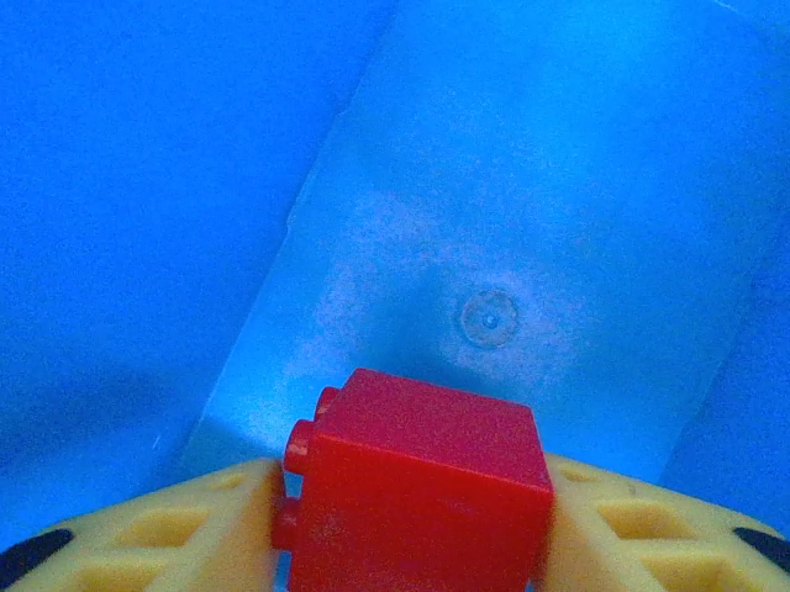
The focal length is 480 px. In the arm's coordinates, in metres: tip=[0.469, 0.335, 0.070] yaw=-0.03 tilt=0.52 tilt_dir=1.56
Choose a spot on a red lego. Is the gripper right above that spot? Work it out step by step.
Red lego: at (417, 475)
Where the gripper would land: (402, 478)
Error right in the image ≈ 0.002 m
Error up in the image ≈ 0.007 m
Image right, in the arm's axes = (cos(yaw), sin(yaw)) = (cos(-0.03), sin(-0.03)) = (1.000, -0.030)
Image up, in the arm's axes = (-sin(yaw), cos(yaw)) = (0.030, 1.000)
Move = error right · image right + error up · image up = 0.002 · (1.000, -0.030) + 0.007 · (0.030, 1.000) = (0.002, 0.007) m
Target = tip + move = (0.469, 0.335) + (0.002, 0.007) = (0.471, 0.342) m
Length of the move = √(0.002² + 0.007²) = 0.007 m
Lined up (within 0.02 m)? 0.007 < 0.02, so yes
